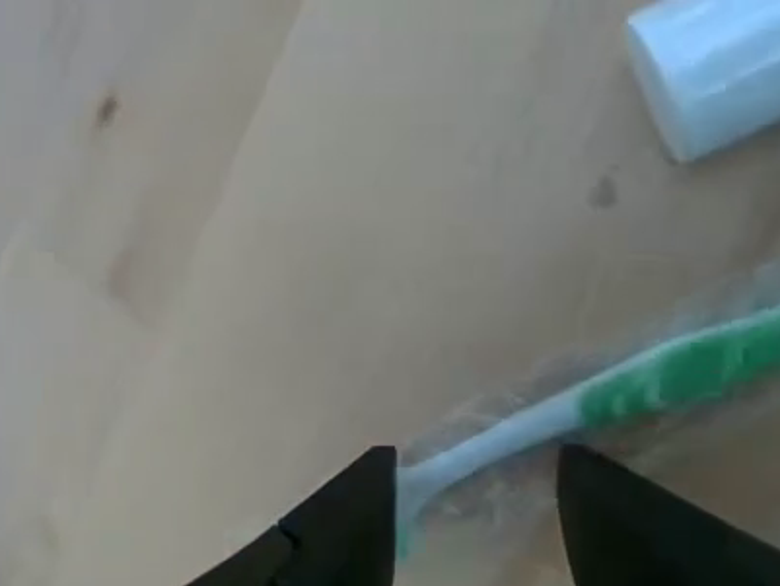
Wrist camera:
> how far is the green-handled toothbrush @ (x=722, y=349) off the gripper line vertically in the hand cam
up by 2.4 cm
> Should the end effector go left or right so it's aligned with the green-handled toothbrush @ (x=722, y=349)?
right
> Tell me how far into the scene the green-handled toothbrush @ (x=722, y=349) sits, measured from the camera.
9.6 cm
